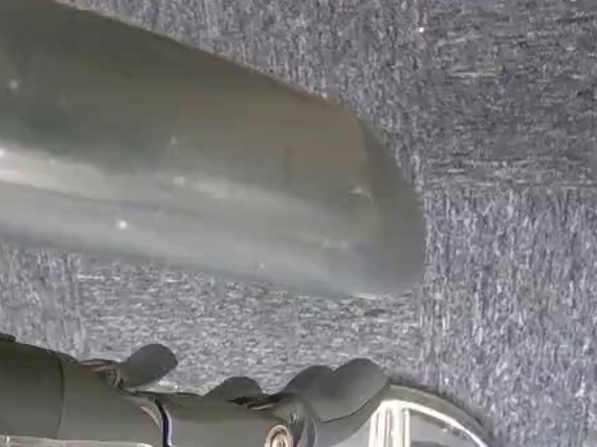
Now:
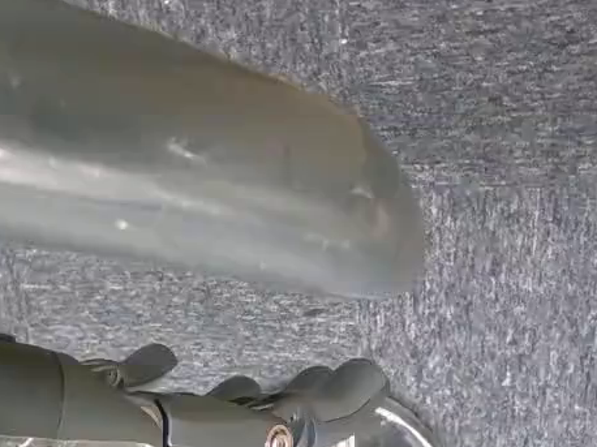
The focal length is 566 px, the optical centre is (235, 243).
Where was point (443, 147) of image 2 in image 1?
[525, 144]
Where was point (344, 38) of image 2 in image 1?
[422, 26]
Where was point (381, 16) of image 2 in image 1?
[463, 2]
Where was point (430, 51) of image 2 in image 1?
[516, 40]
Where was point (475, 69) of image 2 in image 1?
[564, 60]
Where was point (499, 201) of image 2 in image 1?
[584, 202]
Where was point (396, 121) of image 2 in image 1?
[474, 115]
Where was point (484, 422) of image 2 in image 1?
[553, 434]
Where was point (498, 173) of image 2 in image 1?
[584, 172]
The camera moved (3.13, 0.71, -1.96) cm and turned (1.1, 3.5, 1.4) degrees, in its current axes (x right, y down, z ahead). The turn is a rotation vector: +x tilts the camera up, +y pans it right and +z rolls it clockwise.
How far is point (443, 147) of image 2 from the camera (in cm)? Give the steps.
In image 1: (525, 144)
Lens distortion: small
Without the rotation = (525, 144) rotated by (-1.1, -3.5, -1.4) degrees = (480, 151)
Disparity in x = 480 - 443 = 37 px
Pixels from centre = 480 - 235 = 245 px
Depth = (focal length * move right - pixels from centre * move ahead) / disparity = (566 * 3.13 - 245 * (-1.96)) / 37 = (1771.58 - (-480.2)) / 37 = 2251.78 / 37 = 60.9 cm
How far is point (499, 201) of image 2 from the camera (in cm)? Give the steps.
In image 1: (584, 202)
Lens distortion: small
Without the rotation = (584, 202) rotated by (-1.1, -3.5, -1.4) degrees = (537, 206)
Disparity in x = 537 - 499 = 38 px
Pixels from centre = 537 - 235 = 302 px
Depth = (focal length * move right - pixels from centre * move ahead) / disparity = (566 * 3.13 - 302 * (-1.96)) / 38 = (1771.58 - (-591.92)) / 38 = 2363.5 / 38 = 62.2 cm
